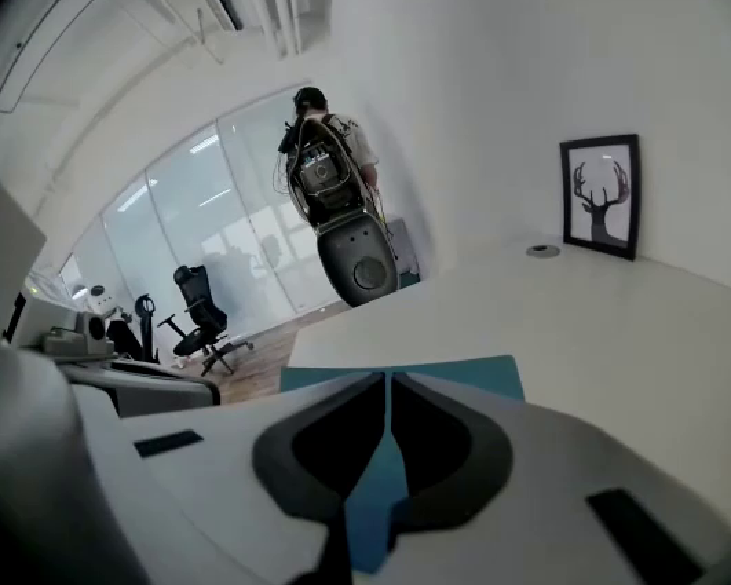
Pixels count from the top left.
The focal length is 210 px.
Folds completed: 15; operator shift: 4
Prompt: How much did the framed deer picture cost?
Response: The photo can't tell me what the framed picture cost.

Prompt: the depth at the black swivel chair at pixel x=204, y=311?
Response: approximately 1.70 m

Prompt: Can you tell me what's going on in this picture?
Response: A gripper is held over a white tabletop with a teal mat and a framed deer silhouette, while a person in a black cap wearing a bulky backpack-like device stands in the background of a white office.

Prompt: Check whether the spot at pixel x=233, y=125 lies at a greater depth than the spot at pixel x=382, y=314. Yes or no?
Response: yes

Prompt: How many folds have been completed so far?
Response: 15 folds have been completed.

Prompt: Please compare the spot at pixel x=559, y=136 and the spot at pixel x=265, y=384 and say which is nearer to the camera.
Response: the spot at pixel x=559, y=136

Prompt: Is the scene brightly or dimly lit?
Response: Brightly lit.

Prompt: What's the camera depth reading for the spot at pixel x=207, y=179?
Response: approximately 1.78 m

